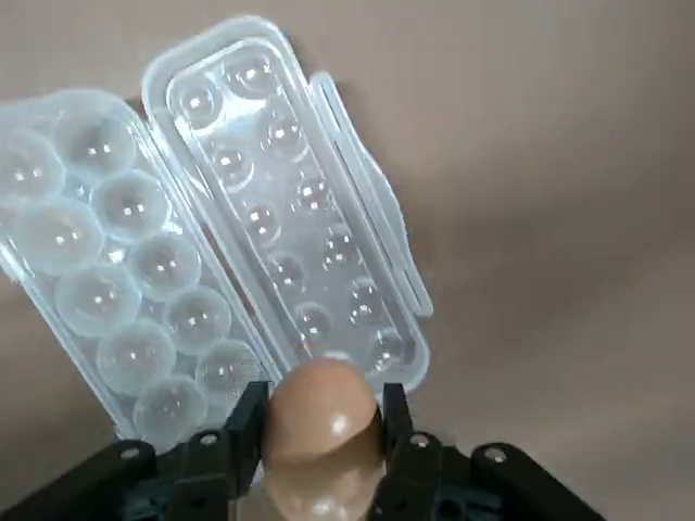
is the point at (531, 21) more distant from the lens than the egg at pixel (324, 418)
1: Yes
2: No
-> 1
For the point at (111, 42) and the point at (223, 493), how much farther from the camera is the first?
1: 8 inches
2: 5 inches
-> 1
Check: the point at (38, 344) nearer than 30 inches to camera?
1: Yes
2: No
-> 1
